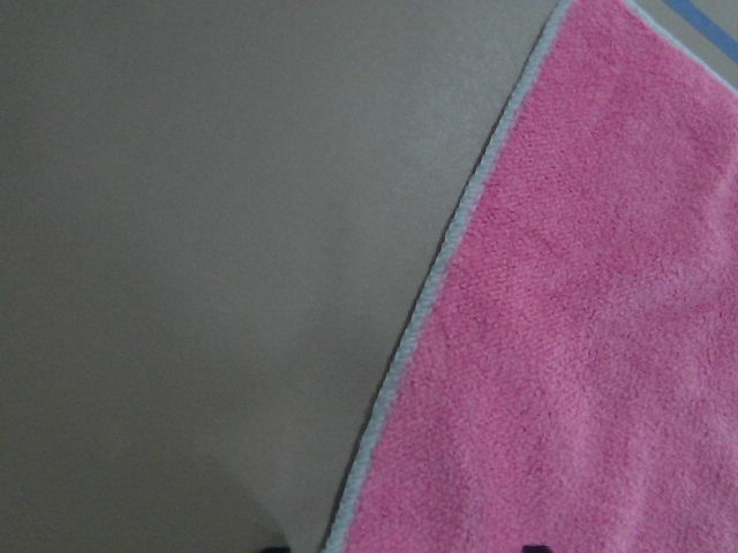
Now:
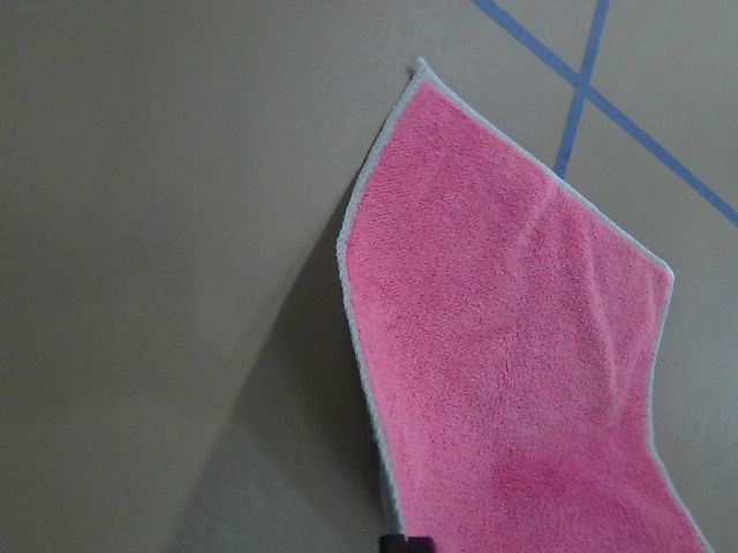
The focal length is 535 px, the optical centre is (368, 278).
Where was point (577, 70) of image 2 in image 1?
out of view
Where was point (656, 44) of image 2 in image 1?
out of view
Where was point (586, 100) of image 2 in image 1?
out of view
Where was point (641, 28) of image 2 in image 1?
out of view
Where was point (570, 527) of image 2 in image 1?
out of view
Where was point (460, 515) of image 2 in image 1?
out of view
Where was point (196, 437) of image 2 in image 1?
out of view
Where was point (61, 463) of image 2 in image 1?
out of view
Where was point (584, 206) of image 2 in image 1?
out of view
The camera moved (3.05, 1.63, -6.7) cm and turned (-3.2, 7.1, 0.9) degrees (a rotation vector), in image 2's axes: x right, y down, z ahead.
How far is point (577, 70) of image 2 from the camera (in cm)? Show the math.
Match in image 1: out of view, so can't triangulate
Depth ≈ 33.5 cm
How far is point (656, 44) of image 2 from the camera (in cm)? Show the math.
Match in image 1: out of view, so can't triangulate
Depth ≈ 37.8 cm
